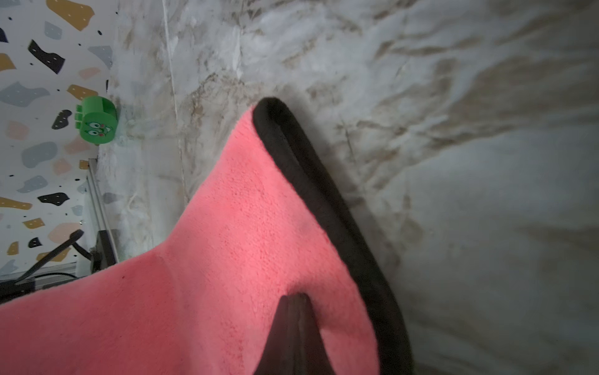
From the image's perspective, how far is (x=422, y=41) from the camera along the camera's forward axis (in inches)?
2.82

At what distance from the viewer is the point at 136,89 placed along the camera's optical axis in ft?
0.870

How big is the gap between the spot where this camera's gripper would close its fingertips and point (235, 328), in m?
0.043

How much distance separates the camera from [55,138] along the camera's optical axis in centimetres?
41.1

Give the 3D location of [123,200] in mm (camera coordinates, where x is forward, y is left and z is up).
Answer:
(291, 239, -19)

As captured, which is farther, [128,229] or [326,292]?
[128,229]

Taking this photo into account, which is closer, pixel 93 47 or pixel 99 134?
pixel 99 134

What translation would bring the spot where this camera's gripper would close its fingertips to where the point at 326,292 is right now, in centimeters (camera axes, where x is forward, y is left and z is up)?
(-1.4, -1.2, 1.3)

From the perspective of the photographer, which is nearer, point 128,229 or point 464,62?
point 464,62

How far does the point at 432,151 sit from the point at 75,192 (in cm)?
67.7

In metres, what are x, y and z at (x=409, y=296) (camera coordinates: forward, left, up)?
(0.072, -0.039, -0.035)

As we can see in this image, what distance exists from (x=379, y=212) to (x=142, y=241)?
26.6 centimetres

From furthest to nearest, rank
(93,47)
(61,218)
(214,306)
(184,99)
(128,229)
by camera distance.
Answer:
(61,218)
(93,47)
(128,229)
(184,99)
(214,306)

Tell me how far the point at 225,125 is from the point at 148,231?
0.164m

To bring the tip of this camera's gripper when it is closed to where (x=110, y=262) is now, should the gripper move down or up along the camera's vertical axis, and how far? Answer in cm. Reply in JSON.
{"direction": "down", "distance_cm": 5.1}

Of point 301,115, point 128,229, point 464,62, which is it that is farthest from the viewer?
point 128,229

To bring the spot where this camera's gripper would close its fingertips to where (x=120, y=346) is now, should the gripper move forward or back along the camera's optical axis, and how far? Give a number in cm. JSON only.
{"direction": "forward", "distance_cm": 2.0}

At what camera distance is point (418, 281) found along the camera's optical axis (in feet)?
0.232

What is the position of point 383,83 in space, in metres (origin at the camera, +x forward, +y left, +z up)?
(0.079, -0.034, 0.036)

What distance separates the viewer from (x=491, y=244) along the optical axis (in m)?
0.060

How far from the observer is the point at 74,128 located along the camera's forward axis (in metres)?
0.421

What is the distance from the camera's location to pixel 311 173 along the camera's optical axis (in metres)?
0.091

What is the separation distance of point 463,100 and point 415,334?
0.238 ft

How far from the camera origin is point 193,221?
137 millimetres

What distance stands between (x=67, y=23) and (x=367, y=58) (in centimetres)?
53.7

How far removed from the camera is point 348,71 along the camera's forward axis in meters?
0.088

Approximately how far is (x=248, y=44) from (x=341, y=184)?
0.103 meters
